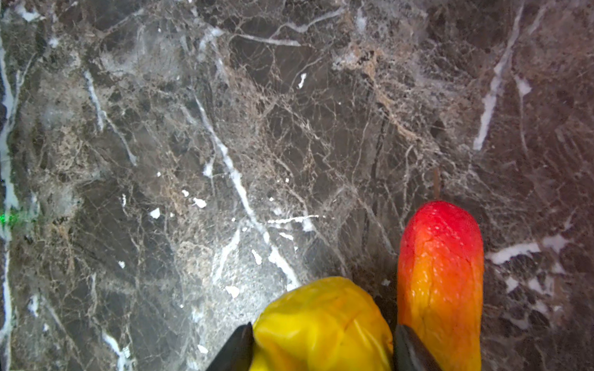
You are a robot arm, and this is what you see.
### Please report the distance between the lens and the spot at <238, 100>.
It's about 17.3cm away.

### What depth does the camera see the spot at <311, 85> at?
The spot at <311, 85> sits about 16.2cm away.

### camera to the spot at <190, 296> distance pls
16.2cm.

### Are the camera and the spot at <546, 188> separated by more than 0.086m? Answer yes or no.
Yes

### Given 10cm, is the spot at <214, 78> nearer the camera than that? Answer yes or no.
No

